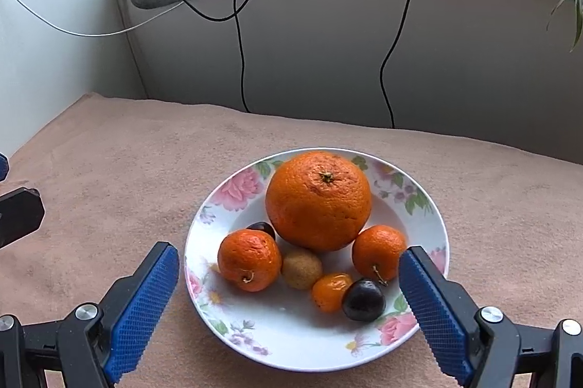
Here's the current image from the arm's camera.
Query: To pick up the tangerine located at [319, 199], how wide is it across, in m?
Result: Approximately 0.069 m.
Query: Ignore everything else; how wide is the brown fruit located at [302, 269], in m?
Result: Approximately 0.026 m.
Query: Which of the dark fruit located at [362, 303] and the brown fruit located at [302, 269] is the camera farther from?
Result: The brown fruit.
